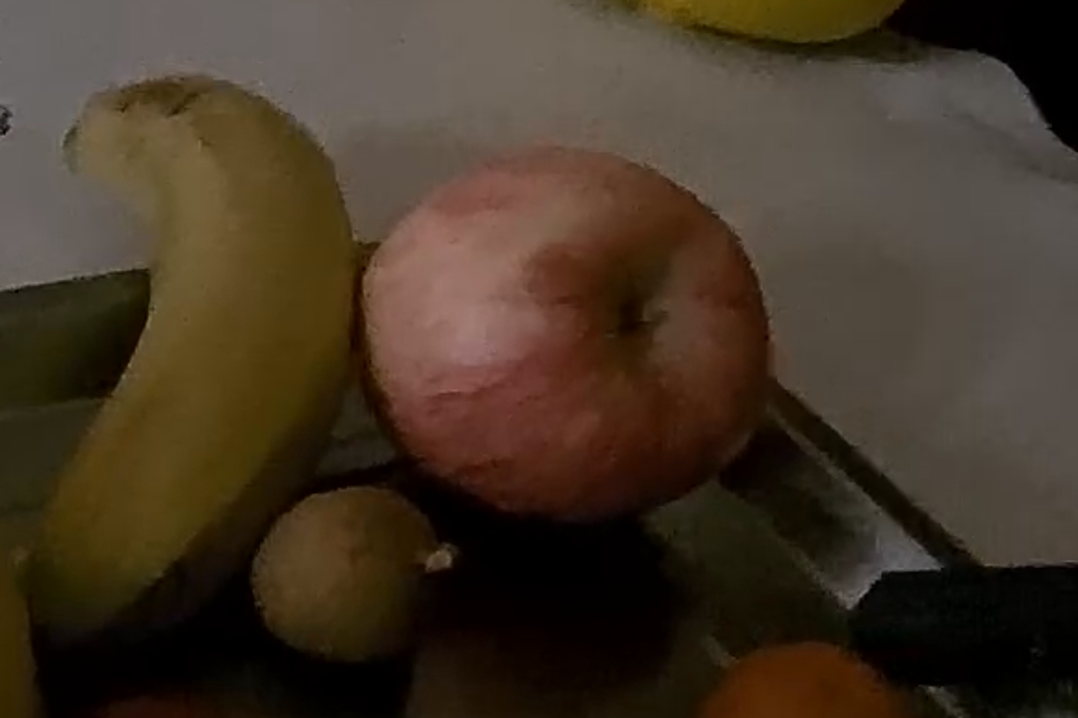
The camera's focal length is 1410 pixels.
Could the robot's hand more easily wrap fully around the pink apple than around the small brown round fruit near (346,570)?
No.
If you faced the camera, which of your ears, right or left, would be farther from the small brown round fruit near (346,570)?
Left.
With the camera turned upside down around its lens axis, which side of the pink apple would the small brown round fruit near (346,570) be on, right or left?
Right.
